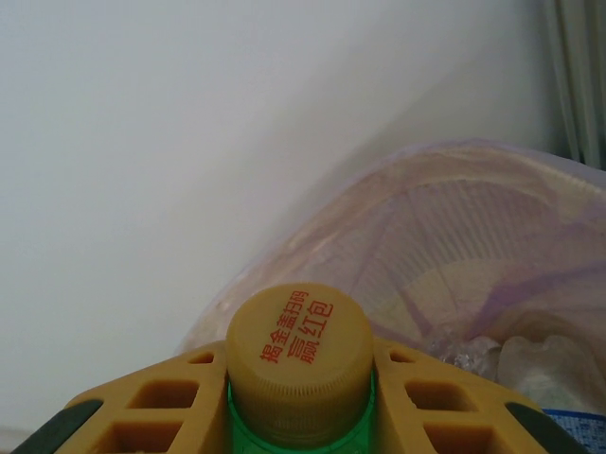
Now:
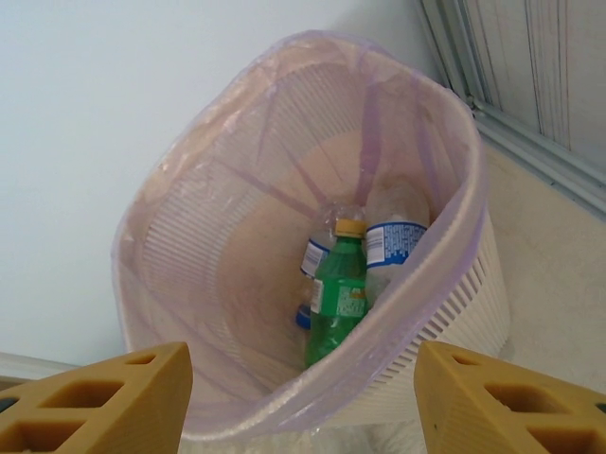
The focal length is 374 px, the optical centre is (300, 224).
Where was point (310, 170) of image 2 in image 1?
[418, 297]
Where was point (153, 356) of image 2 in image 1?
on the gripper
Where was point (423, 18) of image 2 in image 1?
[561, 81]
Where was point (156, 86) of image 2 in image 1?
[215, 157]
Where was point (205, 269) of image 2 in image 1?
hidden
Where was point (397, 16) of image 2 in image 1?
[516, 75]
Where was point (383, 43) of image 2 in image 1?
[494, 107]
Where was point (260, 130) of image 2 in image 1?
[362, 254]
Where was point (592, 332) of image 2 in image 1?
out of view
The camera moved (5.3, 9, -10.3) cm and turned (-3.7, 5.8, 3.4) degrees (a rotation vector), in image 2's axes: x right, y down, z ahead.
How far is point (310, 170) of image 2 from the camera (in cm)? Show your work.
Same point in image 1: (418, 297)
Lens distortion: small
With the camera's turn undone = (418, 297) rotated by (3.7, -5.8, -3.4) degrees = (380, 265)
Parallax in y = 265 - 170 = 95 px
Pixels from centre = 265 - 224 = 41 px
Depth = (focal length × move down - pixels from centre × move ahead) / parallax = (374 × 9 - 41 × (-10.3)) / 95 = (3366 - (-422.3)) / 95 = 3788.3 / 95 = 39.9 cm
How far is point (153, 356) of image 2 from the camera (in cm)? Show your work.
Same point in image 1: it moves with the camera, so can't triangulate
Depth ≈ 8.2 cm
